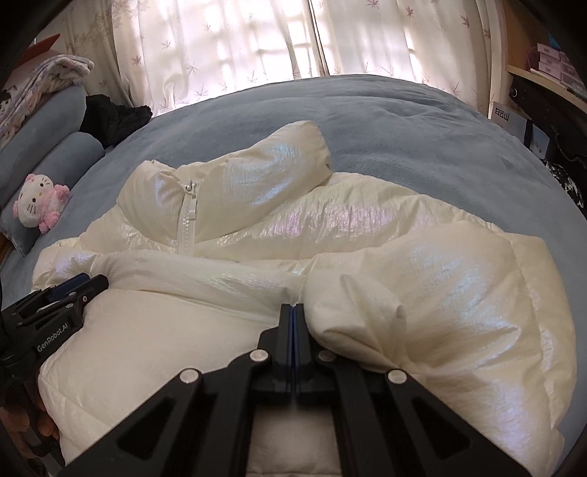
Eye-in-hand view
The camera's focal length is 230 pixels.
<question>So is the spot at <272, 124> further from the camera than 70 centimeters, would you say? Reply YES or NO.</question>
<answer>NO</answer>
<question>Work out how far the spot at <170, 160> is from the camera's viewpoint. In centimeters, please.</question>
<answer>roughly 35.5 centimeters</answer>
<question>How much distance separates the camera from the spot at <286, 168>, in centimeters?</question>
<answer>roughly 16.2 centimeters</answer>
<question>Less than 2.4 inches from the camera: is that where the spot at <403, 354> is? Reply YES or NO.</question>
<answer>NO</answer>
